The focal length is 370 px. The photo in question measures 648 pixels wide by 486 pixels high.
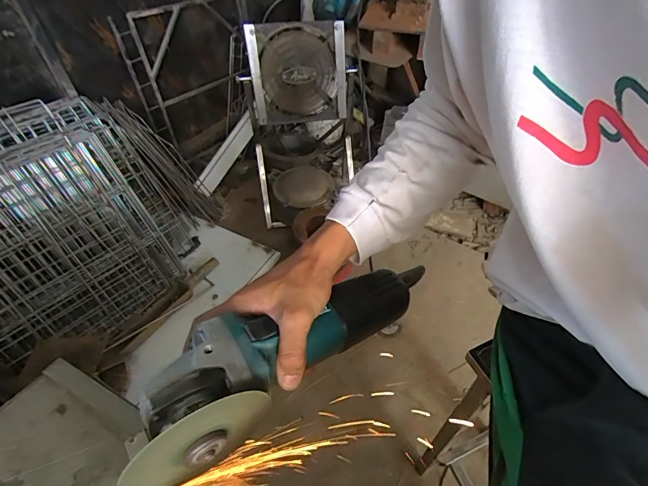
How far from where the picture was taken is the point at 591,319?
0.22 meters

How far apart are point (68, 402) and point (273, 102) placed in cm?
102.5

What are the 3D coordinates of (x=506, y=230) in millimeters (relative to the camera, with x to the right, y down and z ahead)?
(164, -11, 327)

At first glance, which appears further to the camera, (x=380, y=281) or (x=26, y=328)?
(x=26, y=328)

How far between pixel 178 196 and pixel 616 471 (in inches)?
54.21

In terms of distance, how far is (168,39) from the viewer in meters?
1.30

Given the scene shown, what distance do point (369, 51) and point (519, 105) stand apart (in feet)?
3.77

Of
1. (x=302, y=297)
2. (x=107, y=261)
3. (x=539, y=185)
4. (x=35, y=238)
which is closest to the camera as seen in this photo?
(x=539, y=185)

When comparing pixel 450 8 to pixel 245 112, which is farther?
pixel 245 112

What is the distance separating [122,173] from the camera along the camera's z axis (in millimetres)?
1155

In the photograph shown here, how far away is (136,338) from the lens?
104.2cm

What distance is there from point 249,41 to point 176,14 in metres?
0.39

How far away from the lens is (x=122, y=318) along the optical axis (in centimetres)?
110.5

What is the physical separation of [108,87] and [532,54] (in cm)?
135.4

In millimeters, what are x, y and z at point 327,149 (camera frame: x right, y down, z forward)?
(23, -444, 1778)

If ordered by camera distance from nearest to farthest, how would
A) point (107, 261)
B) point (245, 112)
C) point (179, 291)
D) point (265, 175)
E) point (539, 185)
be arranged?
point (539, 185)
point (107, 261)
point (179, 291)
point (265, 175)
point (245, 112)

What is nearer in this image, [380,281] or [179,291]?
[380,281]

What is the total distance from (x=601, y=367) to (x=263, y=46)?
3.822 ft

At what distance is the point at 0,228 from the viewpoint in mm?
912

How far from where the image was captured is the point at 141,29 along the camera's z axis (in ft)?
4.02

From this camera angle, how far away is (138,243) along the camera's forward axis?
1142 mm

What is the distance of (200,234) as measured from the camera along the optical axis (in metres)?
1.38

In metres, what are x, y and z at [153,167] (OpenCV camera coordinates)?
(-0.536, -0.241, 1.214)
